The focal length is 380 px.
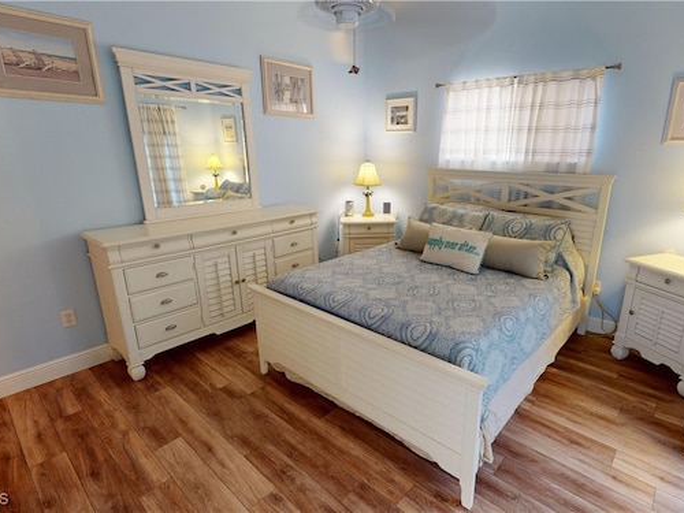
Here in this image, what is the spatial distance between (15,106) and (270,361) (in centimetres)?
200

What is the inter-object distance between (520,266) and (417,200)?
1647 mm

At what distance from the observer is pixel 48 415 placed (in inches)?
87.1

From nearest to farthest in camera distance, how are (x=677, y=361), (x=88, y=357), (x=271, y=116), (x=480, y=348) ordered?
(x=480, y=348), (x=677, y=361), (x=88, y=357), (x=271, y=116)

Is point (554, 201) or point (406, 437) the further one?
point (554, 201)

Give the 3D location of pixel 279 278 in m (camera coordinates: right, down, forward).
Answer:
(-0.38, 0.14, 2.39)

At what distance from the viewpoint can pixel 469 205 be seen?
10.3 feet

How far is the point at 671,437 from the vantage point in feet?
6.05

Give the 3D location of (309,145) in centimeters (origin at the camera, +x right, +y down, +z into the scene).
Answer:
(-29, -104, 363)

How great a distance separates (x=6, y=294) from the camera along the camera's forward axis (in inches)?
91.1

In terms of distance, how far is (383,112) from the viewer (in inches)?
152

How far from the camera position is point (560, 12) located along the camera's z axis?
2.63 meters

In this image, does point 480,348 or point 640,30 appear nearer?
point 480,348

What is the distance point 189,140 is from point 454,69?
2.25 meters

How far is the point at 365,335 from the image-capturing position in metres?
1.77

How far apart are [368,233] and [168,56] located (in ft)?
6.98

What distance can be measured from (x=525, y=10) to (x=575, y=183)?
1.34 meters

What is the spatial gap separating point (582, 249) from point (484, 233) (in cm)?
85

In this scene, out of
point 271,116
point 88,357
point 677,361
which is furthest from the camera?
point 271,116

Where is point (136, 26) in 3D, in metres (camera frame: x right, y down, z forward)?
(-1.29, -1.45, 2.48)

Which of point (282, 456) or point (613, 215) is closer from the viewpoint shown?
point (282, 456)

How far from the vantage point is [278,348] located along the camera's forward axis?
2331 millimetres

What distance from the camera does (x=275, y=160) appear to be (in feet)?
11.2
